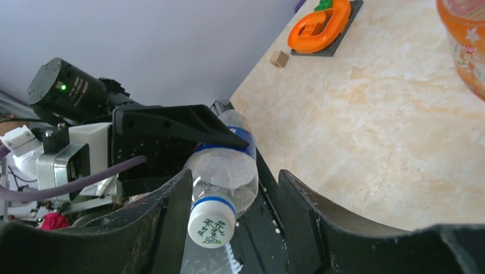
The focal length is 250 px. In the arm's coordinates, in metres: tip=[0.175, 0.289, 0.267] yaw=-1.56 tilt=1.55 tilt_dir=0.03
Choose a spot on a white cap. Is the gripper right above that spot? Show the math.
White cap: at (213, 214)
Spot straight below the gripper: (393, 250)
Gap right in the image ≈ -0.027 m
Gap up in the image ≈ -0.017 m, after correcting for the viewing angle (in raw pixels, the point is above the landing spot)
Image right, in the arm's axes = (cos(yaw), sin(yaw)) = (cos(-1.56), sin(-1.56)) = (0.011, -1.000)
Image up, in the arm's axes = (-sin(yaw), cos(yaw)) = (1.000, 0.011)
Move = gap right × image right + gap up × image up = -0.027 × (0.011, -1.000) + (-0.017) × (1.000, 0.011) = (-0.017, 0.027) m
New position = tip + move = (0.175, 0.289) + (-0.017, 0.027) = (0.158, 0.316) m
Length of the move = √((-0.017)² + 0.027²) = 0.032 m
Lined up (within 0.02 m)? 0.032 ≥ 0.02, so no
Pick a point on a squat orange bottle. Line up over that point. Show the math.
Squat orange bottle: at (462, 12)
Spot straight below the gripper: (393, 250)
Gap right in the image ≈ 0.153 m
Gap up in the image ≈ 0.121 m
Image right, in the arm's axes = (cos(yaw), sin(yaw)) = (cos(-1.56), sin(-1.56)) = (0.011, -1.000)
Image up, in the arm's axes = (-sin(yaw), cos(yaw)) = (1.000, 0.011)
Move = gap right × image right + gap up × image up = 0.153 × (0.011, -1.000) + 0.121 × (1.000, 0.011) = (0.123, -0.152) m
New position = tip + move = (0.175, 0.289) + (0.123, -0.152) = (0.298, 0.137) m
Length of the move = √(0.123² + (-0.152)²) = 0.196 m
Lined up already (within 0.02 m)? 0.196 ≥ 0.02, so no
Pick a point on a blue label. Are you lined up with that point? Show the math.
Blue label: at (239, 131)
Spot straight below the gripper: (393, 250)
Gap right in the image ≈ -0.059 m
Gap up in the image ≈ 0.104 m
Image right, in the arm's axes = (cos(yaw), sin(yaw)) = (cos(-1.56), sin(-1.56)) = (0.011, -1.000)
Image up, in the arm's axes = (-sin(yaw), cos(yaw)) = (1.000, 0.011)
Move = gap right × image right + gap up × image up = -0.059 × (0.011, -1.000) + 0.104 × (1.000, 0.011) = (0.103, 0.060) m
New position = tip + move = (0.175, 0.289) + (0.103, 0.060) = (0.278, 0.349) m
Length of the move = √(0.103² + 0.060²) = 0.119 m
Lined up (within 0.02 m)? 0.119 ≥ 0.02, so no
